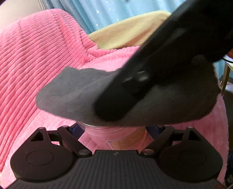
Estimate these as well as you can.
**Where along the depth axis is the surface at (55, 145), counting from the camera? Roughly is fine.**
Roughly 62 mm from the viewpoint.

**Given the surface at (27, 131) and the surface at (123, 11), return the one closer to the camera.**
It looks like the surface at (27, 131) is nearer.

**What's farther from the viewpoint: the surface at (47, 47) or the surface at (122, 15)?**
the surface at (122, 15)

